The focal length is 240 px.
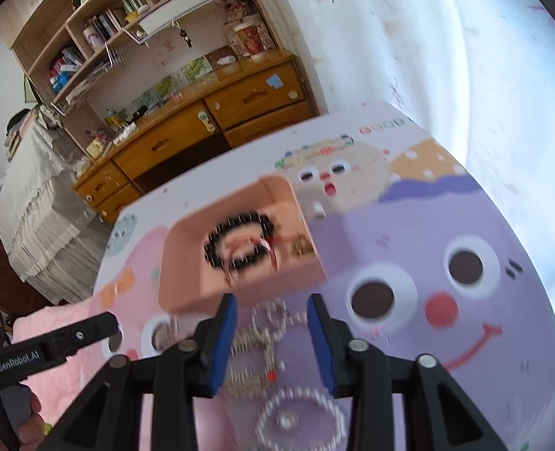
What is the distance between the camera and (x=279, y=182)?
0.275 m

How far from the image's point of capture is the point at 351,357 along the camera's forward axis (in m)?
0.067

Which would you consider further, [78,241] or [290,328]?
[78,241]

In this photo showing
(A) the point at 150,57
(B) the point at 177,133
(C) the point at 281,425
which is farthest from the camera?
(A) the point at 150,57

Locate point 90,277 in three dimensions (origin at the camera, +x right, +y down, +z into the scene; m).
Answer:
(-1.296, 0.343, 1.251)

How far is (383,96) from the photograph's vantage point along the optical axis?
400 millimetres

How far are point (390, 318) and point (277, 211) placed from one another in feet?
0.611

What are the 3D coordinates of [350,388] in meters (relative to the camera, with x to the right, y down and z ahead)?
(0.023, 0.050, 0.058)

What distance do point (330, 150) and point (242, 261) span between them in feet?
0.703

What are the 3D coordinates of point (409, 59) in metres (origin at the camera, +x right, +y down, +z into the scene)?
(0.182, -0.231, 0.230)

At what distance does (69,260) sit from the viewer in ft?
3.624

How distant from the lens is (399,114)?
13.80 inches

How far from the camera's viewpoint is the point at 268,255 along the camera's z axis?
0.866 ft

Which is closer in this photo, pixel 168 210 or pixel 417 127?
pixel 417 127

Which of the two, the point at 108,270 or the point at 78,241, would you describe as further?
the point at 78,241

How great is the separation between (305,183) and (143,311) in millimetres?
295

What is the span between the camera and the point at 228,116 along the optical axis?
2.620ft

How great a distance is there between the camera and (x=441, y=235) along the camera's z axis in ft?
0.666

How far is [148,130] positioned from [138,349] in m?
0.822

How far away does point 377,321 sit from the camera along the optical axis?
182 mm

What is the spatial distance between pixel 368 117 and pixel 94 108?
1.604 meters

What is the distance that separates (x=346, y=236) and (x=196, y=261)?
194 millimetres

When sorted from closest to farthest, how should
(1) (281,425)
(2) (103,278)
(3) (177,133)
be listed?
(1) (281,425), (2) (103,278), (3) (177,133)
